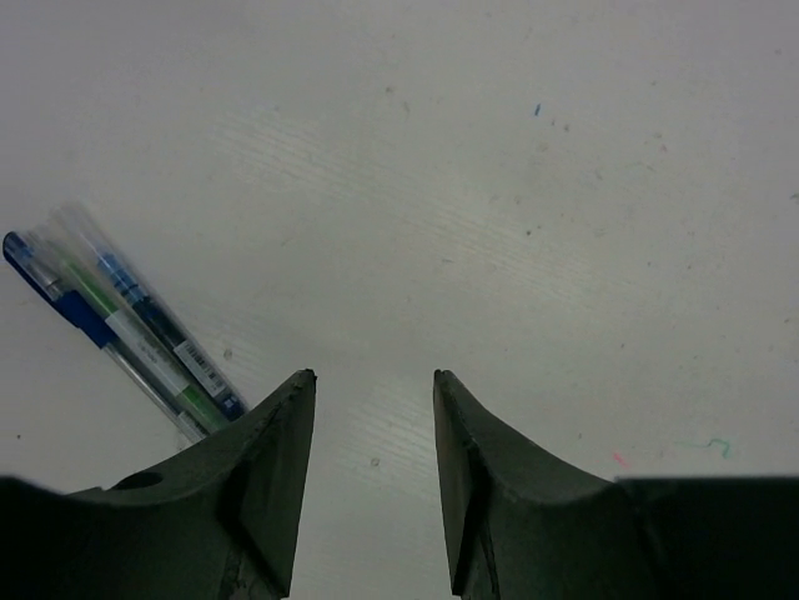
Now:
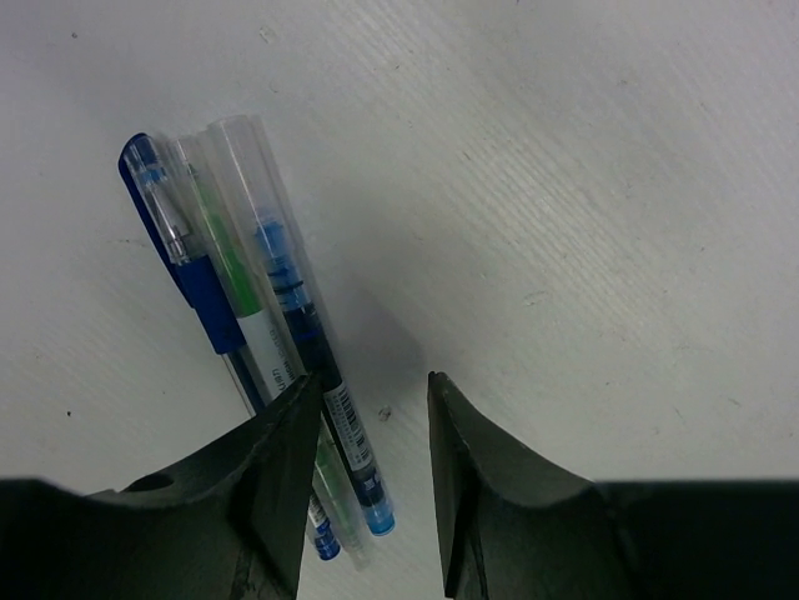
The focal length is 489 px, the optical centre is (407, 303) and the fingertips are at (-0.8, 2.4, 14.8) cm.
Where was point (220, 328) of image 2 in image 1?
[95, 329]
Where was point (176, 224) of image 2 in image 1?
[48, 275]
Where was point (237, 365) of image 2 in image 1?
[118, 353]
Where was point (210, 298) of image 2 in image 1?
[83, 312]
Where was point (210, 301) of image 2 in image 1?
[83, 314]
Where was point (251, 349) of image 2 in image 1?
[119, 336]
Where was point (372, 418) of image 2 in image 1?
[220, 359]
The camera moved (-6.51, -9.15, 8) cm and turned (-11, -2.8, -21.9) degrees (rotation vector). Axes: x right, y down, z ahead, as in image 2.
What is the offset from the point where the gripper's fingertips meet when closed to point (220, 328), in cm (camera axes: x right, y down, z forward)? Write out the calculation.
Same point in image 1: (95, 329)
Lens distortion: small
With the camera's turn undone = (95, 329) rotated by (11, 2.8, 21.9) degrees = (149, 123)
Disparity in y = 123 − 328 = -205 px
Pixels from centre = 123 − 303 = -180 px
Depth = (focal length × move down − pixels from centre × move ahead) ÷ disparity = (489 × (-9.15) − (-180) × 8) ÷ (-205) = (-4474.35 − (-1440)) ÷ (-205) = -3034.35 ÷ (-205) = 14.8 cm
Right of the camera = (x − centre x) × depth ÷ focal length = (220 − 407) × 14.8 ÷ 489 = -5.7 cm
Down from the camera = (y − centre y) × depth ÷ focal length = (328 − 303) × 14.8 ÷ 489 = 0.8 cm
Offset = (right, down, depth) − fingertips = (-5.7, 0.8, 14.8) − (-0.8, 2.4, 14.8) = (-4.9, -1.6, 0.0) cm
Would the fingertips close on that exact spot? maybe
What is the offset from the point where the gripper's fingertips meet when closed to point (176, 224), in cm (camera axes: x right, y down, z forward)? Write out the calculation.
Same point in image 1: (48, 275)
Lens distortion: small
With the camera's turn undone = (48, 275) rotated by (11, 2.8, 21.9) degrees = (119, 51)
Disparity in y = 51 − 224 = -173 px
Pixels from centre = 51 − 303 = -252 px
Depth = (focal length × move down − pixels from centre × move ahead) ÷ disparity = (489 × (-9.15) − (-252) × 8) ÷ (-173) = (-4474.35 − (-2016)) ÷ (-173) = -2458.35 ÷ (-173) = 14.2 cm
Right of the camera = (x − centre x) × depth ÷ focal length = (176 − 407) × 14.2 ÷ 489 = -6.7 cm
Down from the camera = (y − centre y) × depth ÷ focal length = (224 − 303) × 14.2 ÷ 489 = -2.3 cm
Offset = (right, down, depth) − fingertips = (-6.7, -2.3, 14.2) − (-0.8, 2.4, 14.8) = (-5.9, -4.7, -0.6) cm
Would the fingertips close on that exact spot? no
